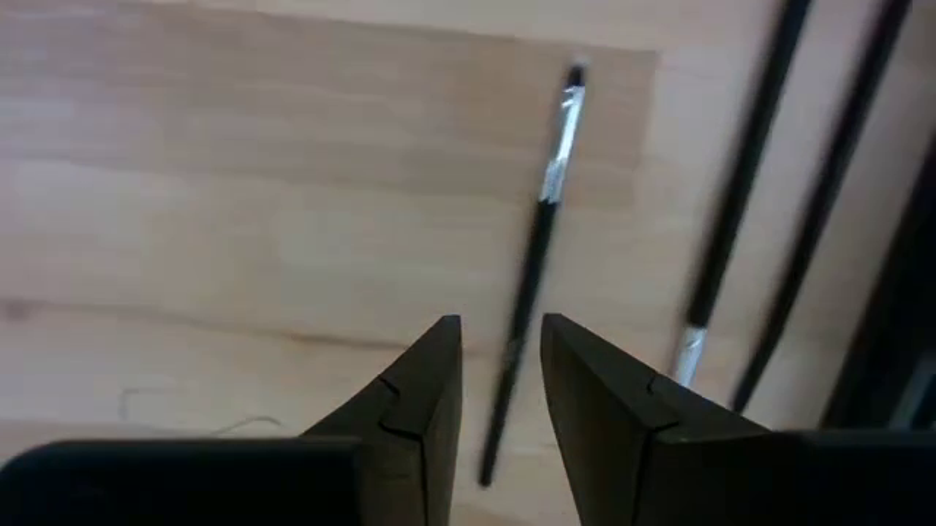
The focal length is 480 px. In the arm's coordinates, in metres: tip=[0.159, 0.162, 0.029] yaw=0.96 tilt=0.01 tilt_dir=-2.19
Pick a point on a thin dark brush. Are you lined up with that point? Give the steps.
Thin dark brush: pixel (534, 263)
Where the gripper would land: (500, 271)
Offset right in the image: about 0.010 m
Offset up in the image: about 0.002 m
Image right, in the arm's axes = (cos(yaw), sin(yaw)) = (cos(0.96), sin(0.96)) = (0.574, 0.819)
Image up, in the arm's axes = (-sin(yaw), cos(yaw)) = (-0.819, 0.574)
Move = offset right * image right + offset up * image up = 0.010 * (0.574, 0.819) + 0.002 * (-0.819, 0.574) = (0.004, 0.009) m
New position = tip + move = (0.159, 0.162) + (0.004, 0.009) = (0.163, 0.171) m
Distance to move = sqrt(0.004^2 + 0.009^2) = 0.010 m
Lined up (within 0.02 m)? 0.010 < 0.02, so yes
